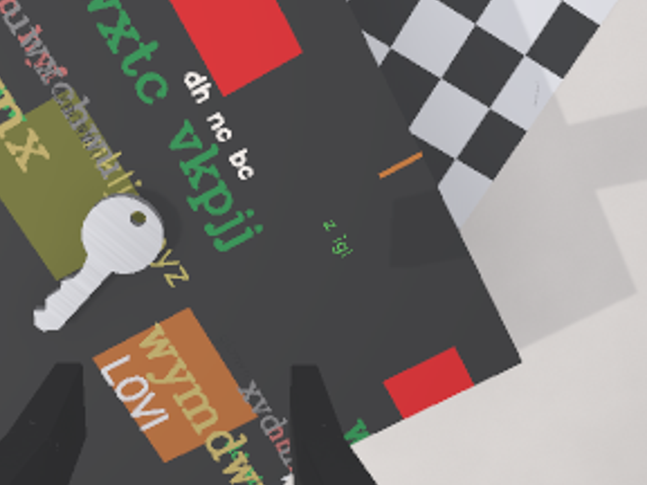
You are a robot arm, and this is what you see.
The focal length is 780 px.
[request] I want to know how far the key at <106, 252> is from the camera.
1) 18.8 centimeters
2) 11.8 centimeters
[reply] 1) 18.8 centimeters
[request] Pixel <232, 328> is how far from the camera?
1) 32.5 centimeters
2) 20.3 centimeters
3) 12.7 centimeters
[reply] 2) 20.3 centimeters
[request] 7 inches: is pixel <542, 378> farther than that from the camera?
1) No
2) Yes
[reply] 2) Yes
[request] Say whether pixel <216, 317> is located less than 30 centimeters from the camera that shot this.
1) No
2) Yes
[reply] 2) Yes
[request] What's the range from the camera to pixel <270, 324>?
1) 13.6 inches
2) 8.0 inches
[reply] 2) 8.0 inches
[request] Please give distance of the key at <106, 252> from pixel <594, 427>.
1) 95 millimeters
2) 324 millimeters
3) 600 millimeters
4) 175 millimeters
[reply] 4) 175 millimeters
